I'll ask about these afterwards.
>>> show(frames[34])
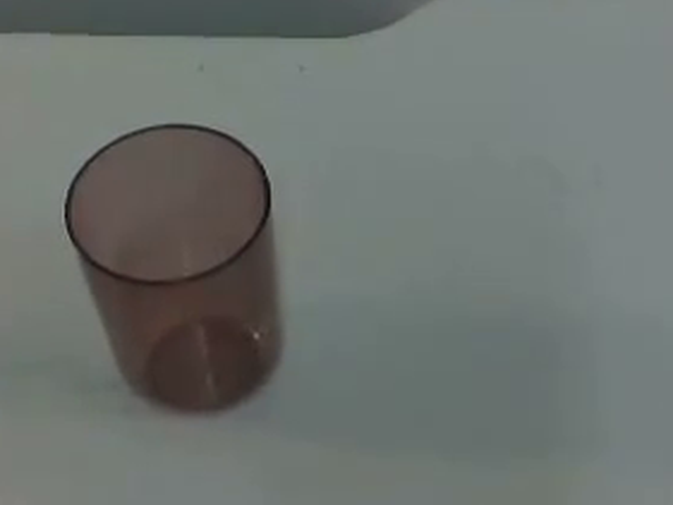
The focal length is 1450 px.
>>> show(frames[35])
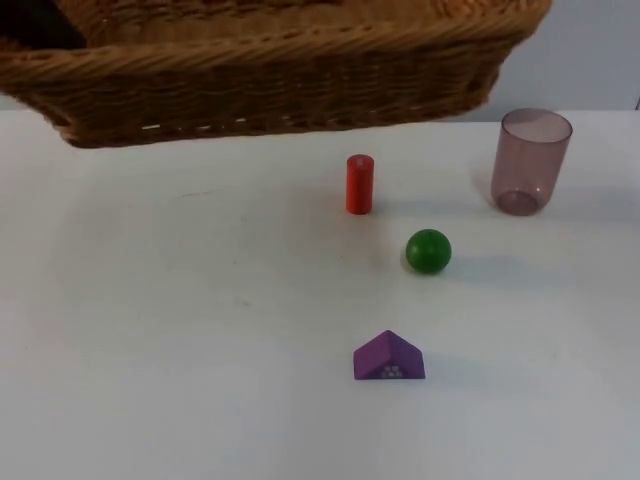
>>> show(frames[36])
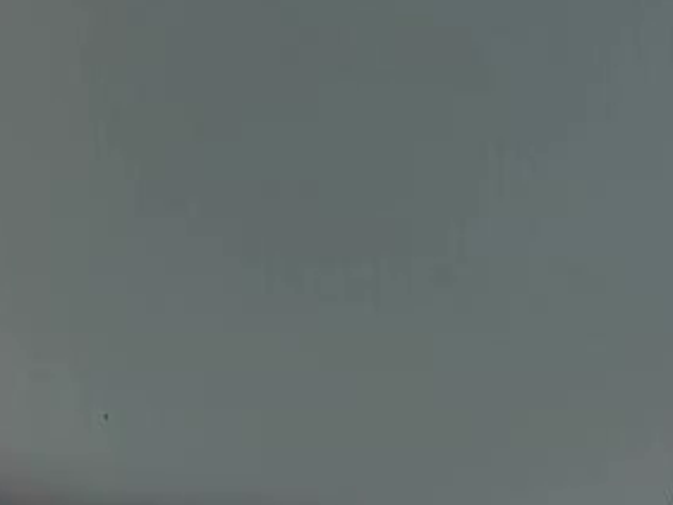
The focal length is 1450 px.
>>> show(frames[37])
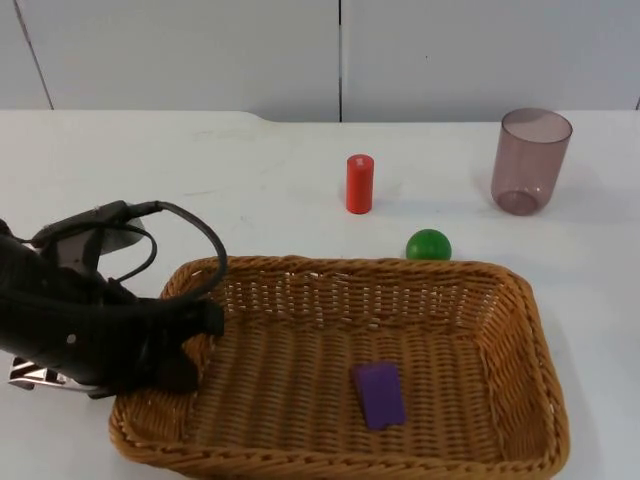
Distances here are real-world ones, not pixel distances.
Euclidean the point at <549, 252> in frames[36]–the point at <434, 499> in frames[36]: 17.3 centimetres
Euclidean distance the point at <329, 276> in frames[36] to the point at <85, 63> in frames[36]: 14.7 centimetres
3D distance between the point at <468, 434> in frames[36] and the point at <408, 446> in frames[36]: 3.2 centimetres
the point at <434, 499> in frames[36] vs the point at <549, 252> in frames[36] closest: the point at <549, 252> in frames[36]
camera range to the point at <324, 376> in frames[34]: 56.1 centimetres
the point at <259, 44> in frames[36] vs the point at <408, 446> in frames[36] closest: the point at <259, 44> in frames[36]
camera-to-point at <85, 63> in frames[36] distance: 62.3 centimetres
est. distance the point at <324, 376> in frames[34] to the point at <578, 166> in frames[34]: 14.9 centimetres
